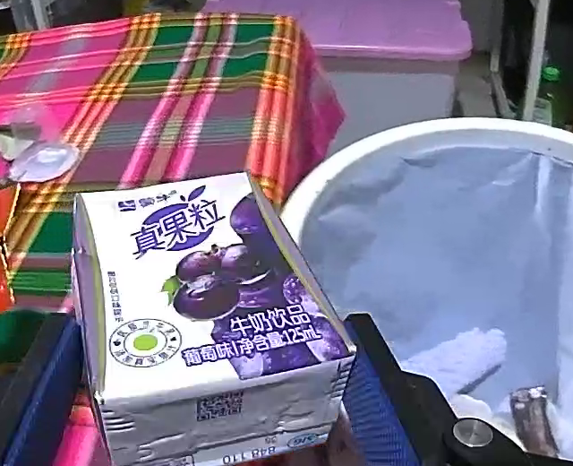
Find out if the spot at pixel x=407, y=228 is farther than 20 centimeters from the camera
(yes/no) yes
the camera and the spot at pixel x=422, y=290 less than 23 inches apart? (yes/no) yes
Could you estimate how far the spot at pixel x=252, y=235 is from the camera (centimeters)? about 13.3 centimeters
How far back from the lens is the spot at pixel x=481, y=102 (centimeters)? about 135.1 centimeters
